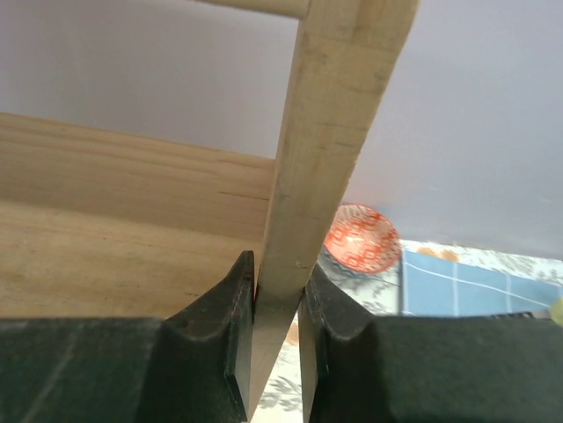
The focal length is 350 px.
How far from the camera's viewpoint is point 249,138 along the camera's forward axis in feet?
1.48

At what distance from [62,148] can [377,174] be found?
1.239 feet

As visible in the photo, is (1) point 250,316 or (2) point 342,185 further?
(1) point 250,316

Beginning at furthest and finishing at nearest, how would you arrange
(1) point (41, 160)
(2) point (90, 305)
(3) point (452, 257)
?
(3) point (452, 257) → (1) point (41, 160) → (2) point (90, 305)

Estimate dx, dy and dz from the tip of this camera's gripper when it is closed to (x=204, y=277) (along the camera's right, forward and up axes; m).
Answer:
(-0.051, 0.086, -0.023)

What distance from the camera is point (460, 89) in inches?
15.26

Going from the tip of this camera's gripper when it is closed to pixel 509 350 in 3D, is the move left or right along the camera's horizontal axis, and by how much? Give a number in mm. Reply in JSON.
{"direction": "right", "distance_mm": 23}

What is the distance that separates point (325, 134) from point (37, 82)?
0.48 m

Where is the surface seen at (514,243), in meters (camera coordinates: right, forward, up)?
(0.393, 0.579, -0.048)

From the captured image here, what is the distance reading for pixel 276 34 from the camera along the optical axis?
0.35 m

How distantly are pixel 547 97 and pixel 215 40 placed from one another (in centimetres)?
37.4

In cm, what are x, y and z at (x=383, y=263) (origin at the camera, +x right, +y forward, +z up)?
(14.6, 49.2, -6.8)

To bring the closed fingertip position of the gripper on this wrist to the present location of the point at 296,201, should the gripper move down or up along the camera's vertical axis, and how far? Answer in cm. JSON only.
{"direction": "up", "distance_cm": 2.3}

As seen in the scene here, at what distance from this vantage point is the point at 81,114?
0.44m

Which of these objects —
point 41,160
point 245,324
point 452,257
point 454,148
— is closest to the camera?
point 245,324

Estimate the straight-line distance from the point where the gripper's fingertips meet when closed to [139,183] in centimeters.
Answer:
17.9

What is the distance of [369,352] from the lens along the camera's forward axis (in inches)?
1.57

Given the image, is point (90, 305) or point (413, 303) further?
point (413, 303)

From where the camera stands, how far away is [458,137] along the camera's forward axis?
1.424 feet

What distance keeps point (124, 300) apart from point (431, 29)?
0.37m

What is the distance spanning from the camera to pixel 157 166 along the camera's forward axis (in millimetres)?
289

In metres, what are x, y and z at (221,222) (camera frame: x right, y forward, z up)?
(-0.046, 0.263, -0.005)

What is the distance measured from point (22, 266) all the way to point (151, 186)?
4.05 inches

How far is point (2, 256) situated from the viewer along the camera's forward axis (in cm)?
23.4

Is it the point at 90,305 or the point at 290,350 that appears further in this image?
the point at 290,350

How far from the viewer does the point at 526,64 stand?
361mm

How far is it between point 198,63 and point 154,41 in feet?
0.16
